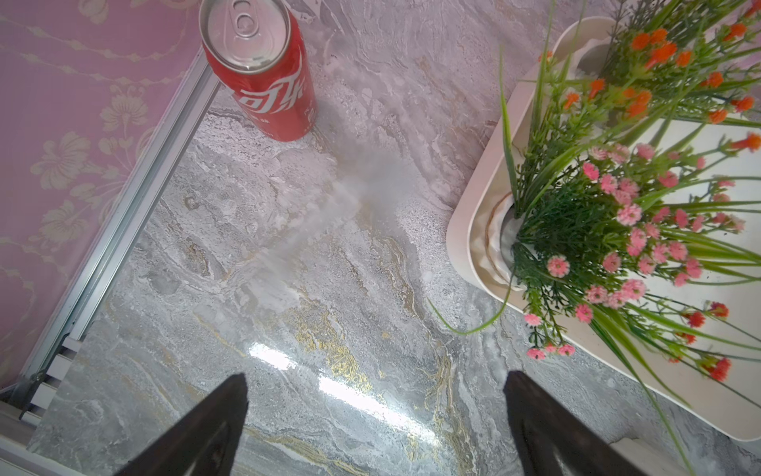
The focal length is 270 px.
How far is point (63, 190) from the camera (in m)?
0.245
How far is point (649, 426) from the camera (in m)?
0.325
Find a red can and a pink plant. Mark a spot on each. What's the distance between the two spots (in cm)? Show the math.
Red can: pixel (255, 48), depth ≈ 16.4 cm
Pink plant: pixel (559, 266), depth ≈ 15.6 cm
Offset across the image ≈ 22.0 cm
Depth offset = 16.4 - 15.6 = 0.8 cm
Straight-line distance = √(offset across the image² + depth offset²) = √(22.0² + 0.8²) = 22.0 cm
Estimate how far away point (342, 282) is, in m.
0.283
